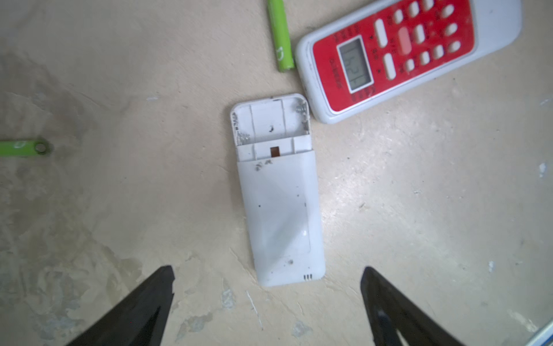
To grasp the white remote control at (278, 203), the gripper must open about 2.1 inches.
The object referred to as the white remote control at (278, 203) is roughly 5.0 inches long.
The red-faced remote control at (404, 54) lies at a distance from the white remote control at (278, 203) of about 4.6 inches.
